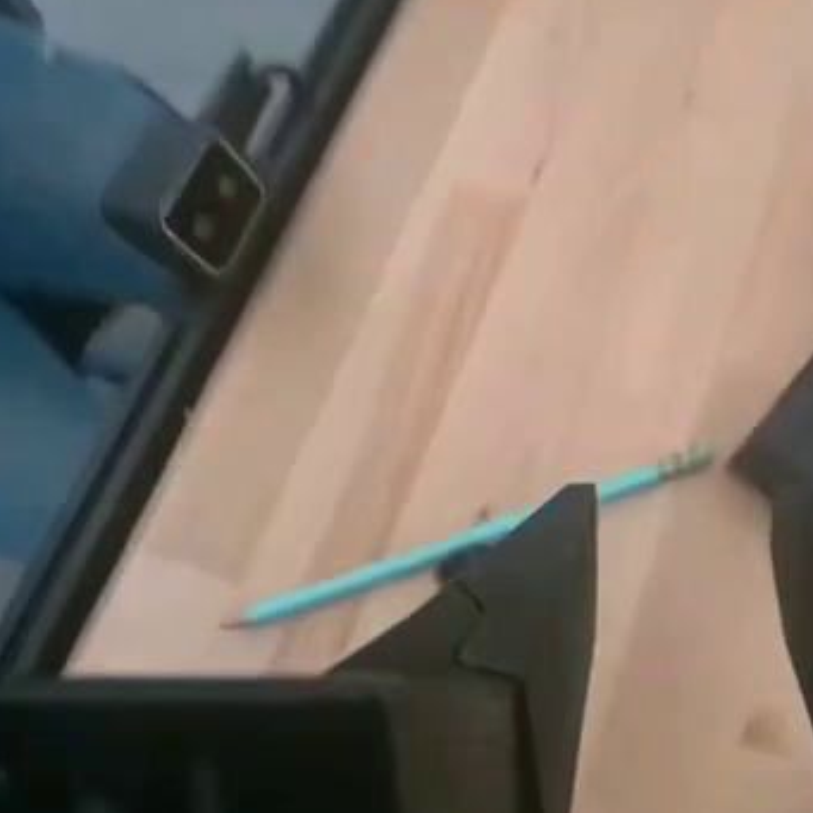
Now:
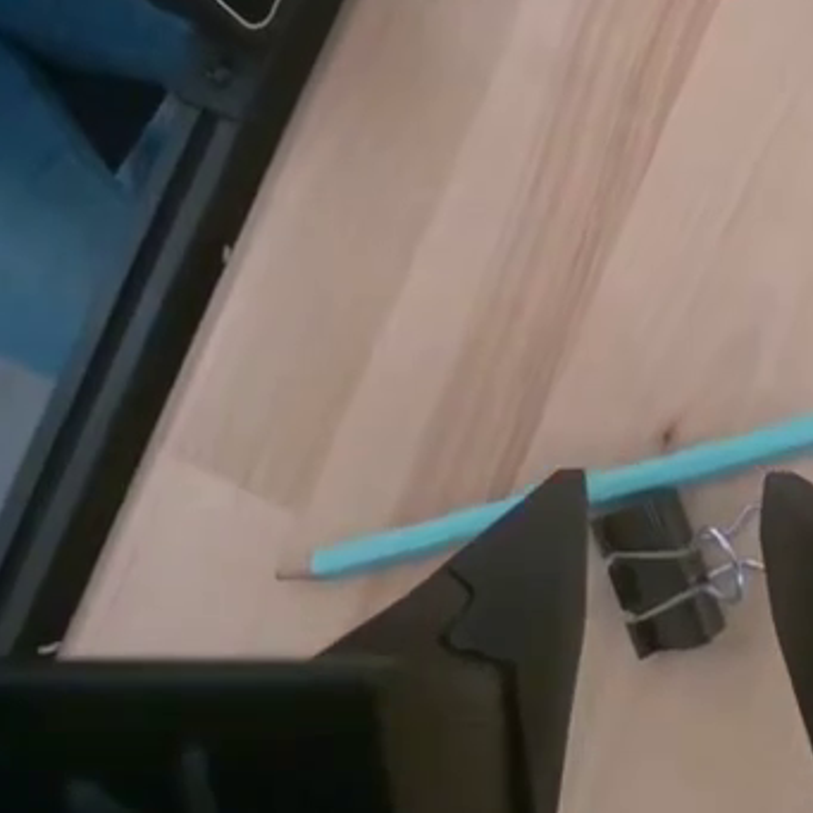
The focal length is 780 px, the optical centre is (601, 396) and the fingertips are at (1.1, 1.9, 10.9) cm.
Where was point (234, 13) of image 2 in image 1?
[203, 262]
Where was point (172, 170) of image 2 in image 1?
[155, 361]
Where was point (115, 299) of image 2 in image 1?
[110, 447]
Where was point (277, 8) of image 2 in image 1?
[233, 260]
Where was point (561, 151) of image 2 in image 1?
[414, 344]
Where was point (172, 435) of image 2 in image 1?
[146, 538]
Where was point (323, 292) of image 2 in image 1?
[256, 437]
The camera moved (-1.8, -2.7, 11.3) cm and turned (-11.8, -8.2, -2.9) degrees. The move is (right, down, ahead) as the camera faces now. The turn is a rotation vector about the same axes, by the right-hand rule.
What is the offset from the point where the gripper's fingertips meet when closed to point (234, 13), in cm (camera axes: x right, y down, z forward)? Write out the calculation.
In image 1: (203, 262)
Lens distortion: small
Without the rotation = (203, 262) rotated by (11.8, 8.2, 2.9) degrees = (328, 84)
Disparity in x = 328 - 234 = 94 px
Pixels from centre = 328 - 601 = -273 px
Depth = (focal length * move right - pixels from centre * move ahead) / disparity = (780 * (-1.8) - (-273) * 11.3) / 94 = (-1404 - (-3084.9)) / 94 = 1680.9 / 94 = 17.9 cm
Right of the camera = (x - centre x) * depth / focal length = (234 - 601) * 17.9 / 780 = -8.4 cm
Down from the camera = (y - centre y) * depth / focal length = (13 - 396) * 17.9 / 780 = -8.8 cm
From the fingertips = (right, down, depth) - fingertips = (-8.4, -8.8, 17.9) - (1.1, 1.9, 10.9) = (-9.5, -10.7, 7.0) cm
Between the fingers? no
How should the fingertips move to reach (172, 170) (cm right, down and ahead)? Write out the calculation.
In image 1: (155, 361)
Lens distortion: small
Without the rotation = (155, 361) rotated by (11.8, 8.2, 2.9) degrees = (288, 185)
Disparity in x = 288 - 172 = 116 px
Pixels from centre = 288 - 601 = -313 px
Depth = (focal length * move right - pixels from centre * move ahead) / disparity = (780 * (-1.8) - (-313) * 11.3) / 116 = (-1404 - (-3536.9)) / 116 = 2132.9 / 116 = 18.4 cm
Right of the camera = (x - centre x) * depth / focal length = (172 - 601) * 18.4 / 780 = -10.1 cm
Down from the camera = (y - centre y) * depth / focal length = (170 - 396) * 18.4 / 780 = -5.3 cm
From the fingertips = (right, down, depth) - fingertips = (-10.1, -5.3, 18.4) - (1.1, 1.9, 10.9) = (-11.2, -7.2, 7.5) cm
Between the fingers? no
